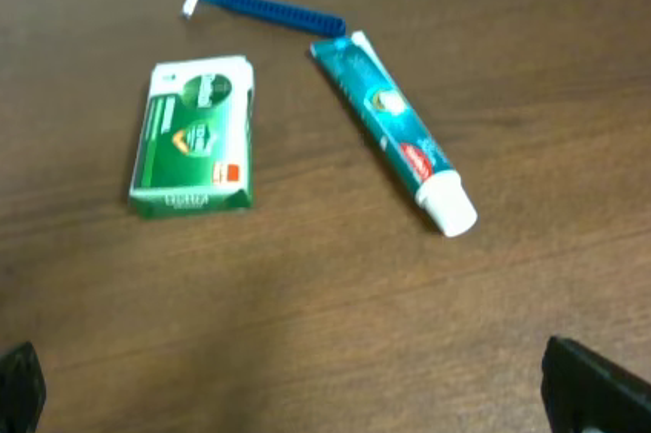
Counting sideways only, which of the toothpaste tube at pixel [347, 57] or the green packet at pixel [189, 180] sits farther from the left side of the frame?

the toothpaste tube

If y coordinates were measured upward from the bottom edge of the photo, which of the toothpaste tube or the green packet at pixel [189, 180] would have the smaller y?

the green packet

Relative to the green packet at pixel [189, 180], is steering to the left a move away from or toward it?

toward

